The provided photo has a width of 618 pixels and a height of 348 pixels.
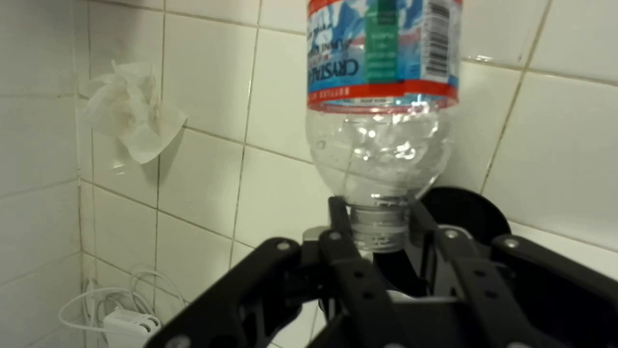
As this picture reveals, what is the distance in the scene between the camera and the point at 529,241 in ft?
0.396

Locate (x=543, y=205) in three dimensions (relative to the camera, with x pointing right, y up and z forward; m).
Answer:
(0.172, -0.022, 0.263)

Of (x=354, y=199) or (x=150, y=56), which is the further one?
(x=150, y=56)

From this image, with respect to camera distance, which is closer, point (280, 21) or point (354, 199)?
point (354, 199)

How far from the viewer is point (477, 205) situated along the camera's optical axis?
241mm

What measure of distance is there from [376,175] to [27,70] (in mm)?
422

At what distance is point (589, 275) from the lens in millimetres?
104

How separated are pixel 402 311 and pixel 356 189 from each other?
0.227ft

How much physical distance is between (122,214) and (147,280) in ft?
0.302

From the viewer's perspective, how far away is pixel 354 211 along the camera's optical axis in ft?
0.509

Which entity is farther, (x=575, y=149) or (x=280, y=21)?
(x=280, y=21)

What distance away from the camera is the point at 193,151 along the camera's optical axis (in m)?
0.384

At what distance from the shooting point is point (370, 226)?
5.99 inches

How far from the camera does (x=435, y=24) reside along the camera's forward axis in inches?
5.17

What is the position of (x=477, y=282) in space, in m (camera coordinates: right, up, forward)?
(0.044, -0.028, 0.094)

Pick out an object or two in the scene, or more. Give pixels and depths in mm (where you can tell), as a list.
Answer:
- clear plastic bottle (382,97)
- crumpled tissue (132,109): 367 mm

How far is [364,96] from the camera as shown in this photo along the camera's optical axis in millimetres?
136

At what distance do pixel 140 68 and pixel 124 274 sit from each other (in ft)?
0.908
